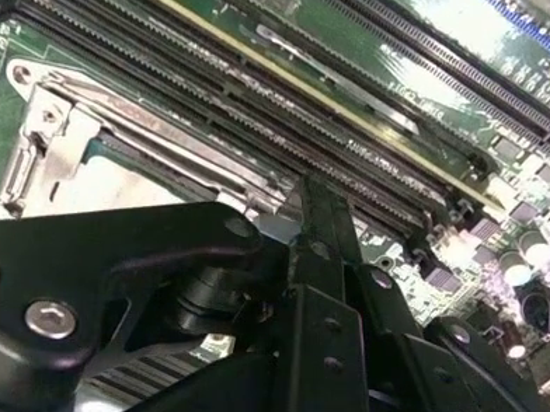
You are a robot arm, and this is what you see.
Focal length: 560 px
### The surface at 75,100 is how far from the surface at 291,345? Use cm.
12 cm

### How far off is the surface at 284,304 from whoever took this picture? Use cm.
10 cm

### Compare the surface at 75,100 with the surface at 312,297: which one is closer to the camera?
The surface at 312,297

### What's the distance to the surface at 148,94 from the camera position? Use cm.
16 cm

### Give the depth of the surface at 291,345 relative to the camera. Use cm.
8 cm

